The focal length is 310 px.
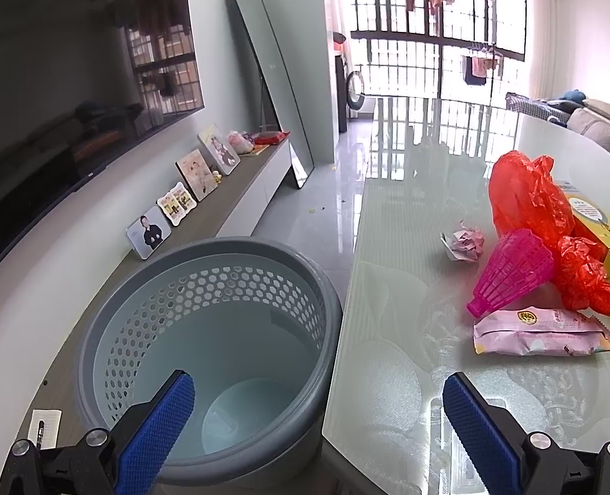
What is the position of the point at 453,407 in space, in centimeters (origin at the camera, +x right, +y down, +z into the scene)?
(5.3, 5.5, 9.0)

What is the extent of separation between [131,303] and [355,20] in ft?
13.384

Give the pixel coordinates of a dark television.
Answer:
(40, 150)

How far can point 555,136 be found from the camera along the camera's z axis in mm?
679

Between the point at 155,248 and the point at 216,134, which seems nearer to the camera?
the point at 155,248

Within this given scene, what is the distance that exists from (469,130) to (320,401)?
68.6cm

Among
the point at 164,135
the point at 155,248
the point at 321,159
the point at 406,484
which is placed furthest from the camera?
the point at 321,159

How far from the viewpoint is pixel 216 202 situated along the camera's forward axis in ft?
3.956

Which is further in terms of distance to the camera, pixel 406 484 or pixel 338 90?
pixel 338 90

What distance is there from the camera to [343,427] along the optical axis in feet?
0.500

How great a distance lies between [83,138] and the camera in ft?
2.185

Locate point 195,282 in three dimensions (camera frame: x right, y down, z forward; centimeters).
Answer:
(-13.7, 4.1, 37.0)

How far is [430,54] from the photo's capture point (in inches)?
124.08

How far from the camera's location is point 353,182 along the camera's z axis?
2145mm

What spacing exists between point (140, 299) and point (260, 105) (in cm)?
206.4

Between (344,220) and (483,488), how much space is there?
5.477 feet

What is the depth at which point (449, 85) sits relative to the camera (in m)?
3.278

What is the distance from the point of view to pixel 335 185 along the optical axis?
211.8 cm
